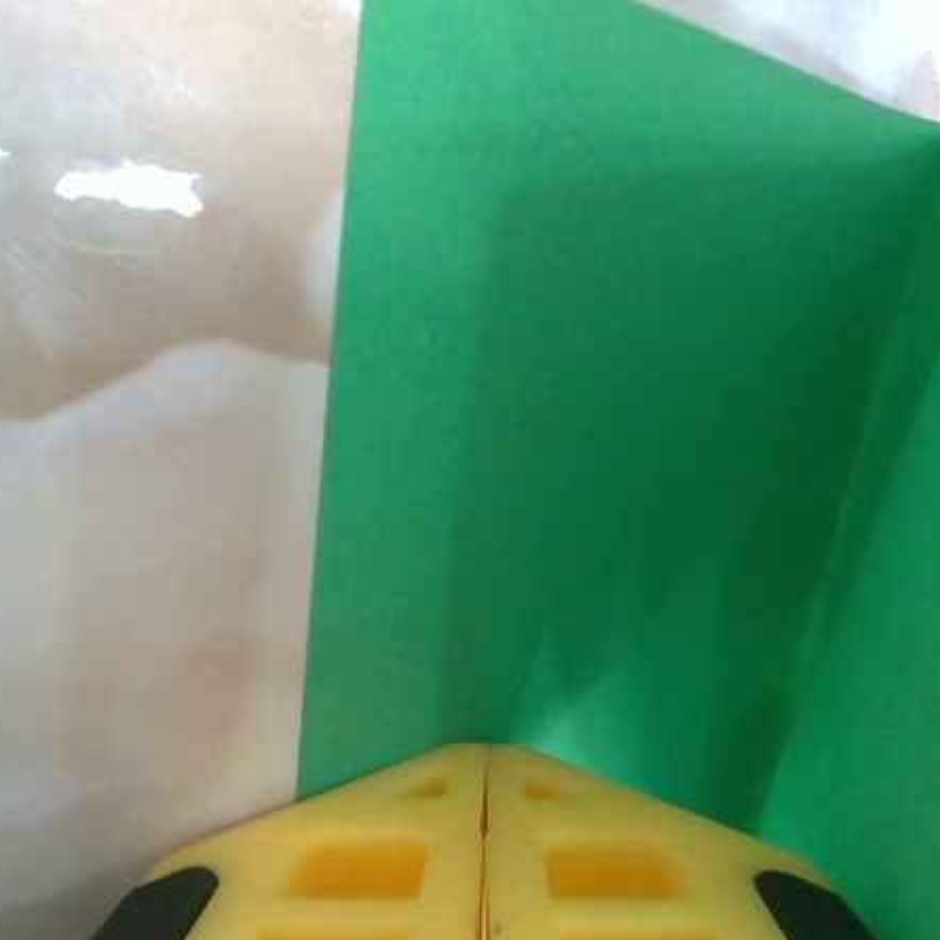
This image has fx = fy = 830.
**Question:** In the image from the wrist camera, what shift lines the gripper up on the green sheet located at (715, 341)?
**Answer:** Right 1.0 in, up 1.8 in.

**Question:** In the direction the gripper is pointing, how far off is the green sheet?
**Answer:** Approx. 0.8 in.

